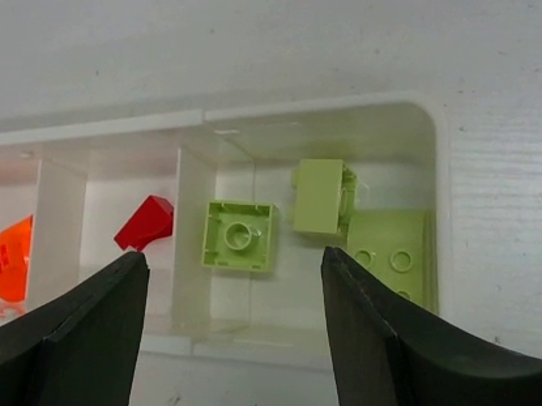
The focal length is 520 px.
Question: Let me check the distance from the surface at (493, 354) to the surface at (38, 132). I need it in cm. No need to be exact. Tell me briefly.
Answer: Going straight from the surface at (493, 354) to the surface at (38, 132) covers 23 cm.

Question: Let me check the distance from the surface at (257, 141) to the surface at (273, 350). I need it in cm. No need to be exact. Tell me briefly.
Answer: Going straight from the surface at (257, 141) to the surface at (273, 350) covers 9 cm.

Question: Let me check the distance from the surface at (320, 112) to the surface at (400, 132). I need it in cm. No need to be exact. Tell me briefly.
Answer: Going straight from the surface at (320, 112) to the surface at (400, 132) covers 4 cm.

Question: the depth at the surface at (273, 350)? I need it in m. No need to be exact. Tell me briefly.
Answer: In this image, the depth of the surface at (273, 350) is roughly 0.19 m.

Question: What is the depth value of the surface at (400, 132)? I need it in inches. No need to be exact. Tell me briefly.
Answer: In this image, the depth of the surface at (400, 132) is roughly 8 in.

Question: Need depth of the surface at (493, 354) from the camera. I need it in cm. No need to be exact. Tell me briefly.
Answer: The surface at (493, 354) lies at roughly 8 cm from the camera.

